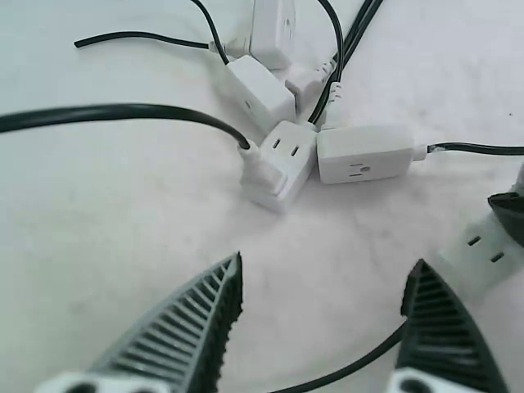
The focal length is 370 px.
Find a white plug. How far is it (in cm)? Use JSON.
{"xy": [288, 149], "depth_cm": 20.7}
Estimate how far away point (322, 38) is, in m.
0.263
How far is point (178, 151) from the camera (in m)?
0.246
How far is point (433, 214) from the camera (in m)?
0.195
